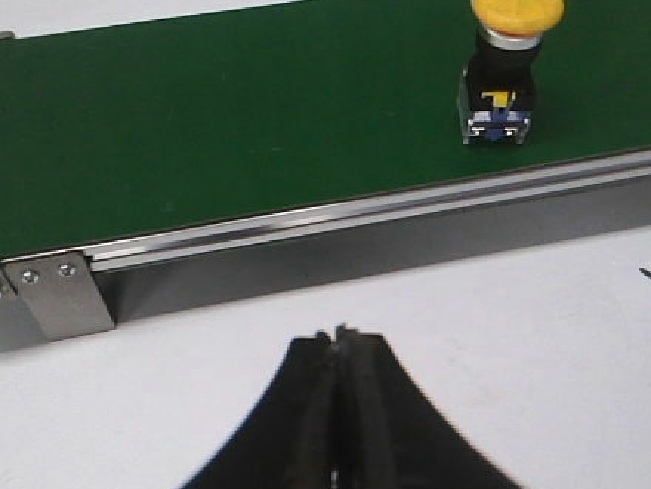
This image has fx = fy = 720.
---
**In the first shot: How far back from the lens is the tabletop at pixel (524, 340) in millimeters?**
Estimated at 372 mm.

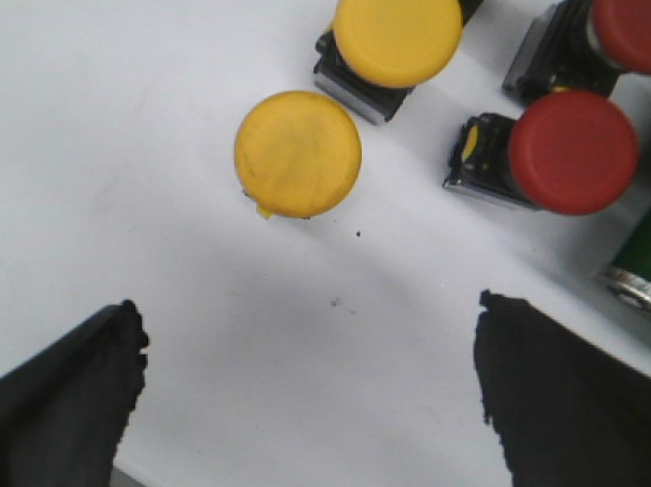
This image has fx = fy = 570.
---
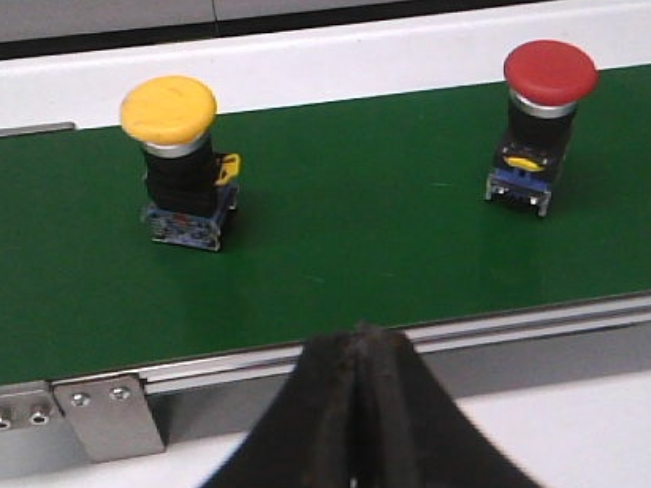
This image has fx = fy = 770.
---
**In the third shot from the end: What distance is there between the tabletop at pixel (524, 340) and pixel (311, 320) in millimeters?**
Around 109 mm, point to point.

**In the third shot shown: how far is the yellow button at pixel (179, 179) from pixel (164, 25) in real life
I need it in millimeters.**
Somewhere around 286 mm.

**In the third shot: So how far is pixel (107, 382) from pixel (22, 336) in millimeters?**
Best guess: 43 mm.

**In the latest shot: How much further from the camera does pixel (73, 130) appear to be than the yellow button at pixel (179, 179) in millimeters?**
I'd say 84 mm.

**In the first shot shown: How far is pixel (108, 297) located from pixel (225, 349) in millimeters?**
Just about 71 mm.

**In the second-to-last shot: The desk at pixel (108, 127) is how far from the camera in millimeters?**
About 235 mm.

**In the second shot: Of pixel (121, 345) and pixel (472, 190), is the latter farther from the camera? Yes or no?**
yes

